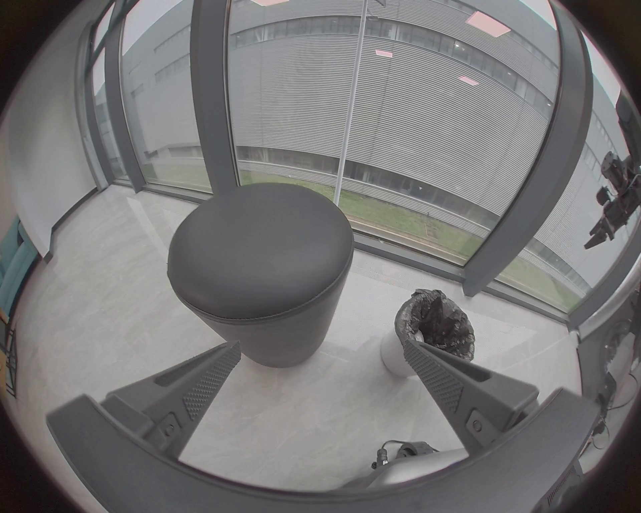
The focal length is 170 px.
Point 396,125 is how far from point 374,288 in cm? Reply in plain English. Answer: Point 374,288 and point 396,125 sit about 65.6 cm from each other.
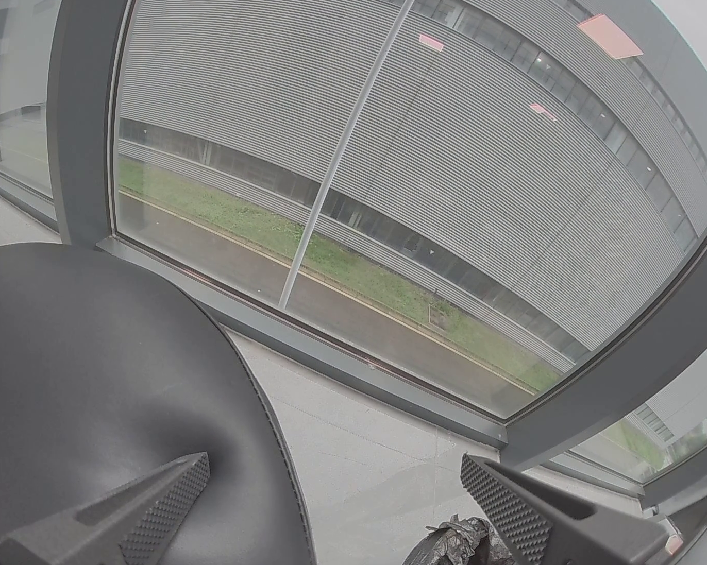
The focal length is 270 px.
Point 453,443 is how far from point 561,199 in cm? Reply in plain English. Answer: Point 561,199 and point 453,443 sit about 64.7 cm from each other.
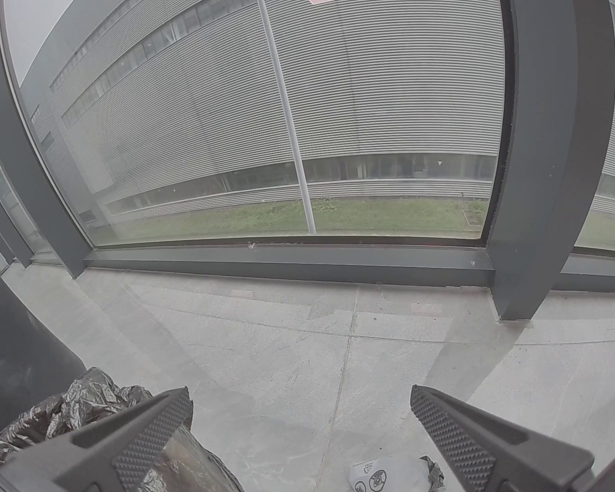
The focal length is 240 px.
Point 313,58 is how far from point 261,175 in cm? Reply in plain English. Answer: Point 261,175 and point 313,58 sit about 23.3 cm from each other.
